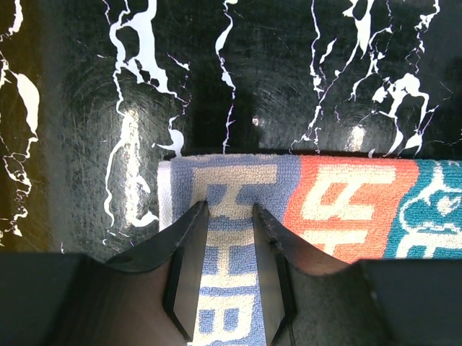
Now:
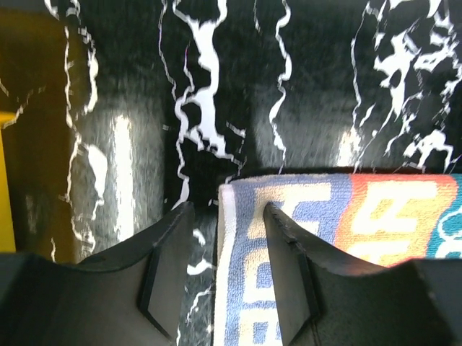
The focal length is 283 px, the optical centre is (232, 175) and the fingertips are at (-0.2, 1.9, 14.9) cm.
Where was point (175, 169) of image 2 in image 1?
[113, 103]
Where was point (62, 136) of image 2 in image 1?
out of view
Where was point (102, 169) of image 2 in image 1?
[33, 101]
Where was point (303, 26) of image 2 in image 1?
out of view
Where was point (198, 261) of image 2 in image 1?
[143, 212]
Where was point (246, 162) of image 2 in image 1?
[191, 100]
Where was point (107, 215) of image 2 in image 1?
[42, 153]
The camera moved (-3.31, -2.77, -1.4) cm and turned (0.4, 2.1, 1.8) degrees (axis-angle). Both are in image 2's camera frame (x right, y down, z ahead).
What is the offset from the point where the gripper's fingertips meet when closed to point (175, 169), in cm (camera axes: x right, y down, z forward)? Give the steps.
In image 1: (113, 103)
Lens distortion: small
Corrected for the turn = (113, 103) rotated by (-0.4, -2.1, -1.8) degrees = (99, 108)
Parallax in x = 99 − 175 = -76 px
Pixels from centre = 99 − 232 = -133 px
Depth = (focal length × move right − pixels from centre × move ahead) / parallax = (283 × (-3.31) − (-133) × (-1.4)) / (-76) = (-936.73 − 186.2) / (-76) = -1122.93 / (-76) = 14.8 cm
Right of the camera = (x − centre x) × depth / focal length = (175 − 232) × 14.8 / 283 = -3.0 cm
Down from the camera = (y − centre y) × depth / focal length = (169 − 175) × 14.8 / 283 = -0.3 cm
Offset = (right, down, depth) − fingertips = (-3.0, -0.3, 14.8) − (-0.2, 1.9, 14.9) = (-2.8, -2.2, -0.1) cm
Would closing now pinch that exact spot? no
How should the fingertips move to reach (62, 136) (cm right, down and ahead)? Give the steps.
In image 1: out of view, so can't triangulate
Estimated depth ≈ 13.3 cm
Right of the camera = (x − centre x) × depth / focal length = (62 − 232) × 13.3 / 283 = -8.0 cm
Down from the camera = (y − centre y) × depth / focal length = (136 − 175) × 13.3 / 283 = -1.8 cm
Offset = (right, down, depth) − fingertips = (-8.0, -1.8, 13.3) − (-0.2, 1.9, 14.9) = (-7.8, -3.7, -1.6) cm
Would closing now pinch that exact spot? no
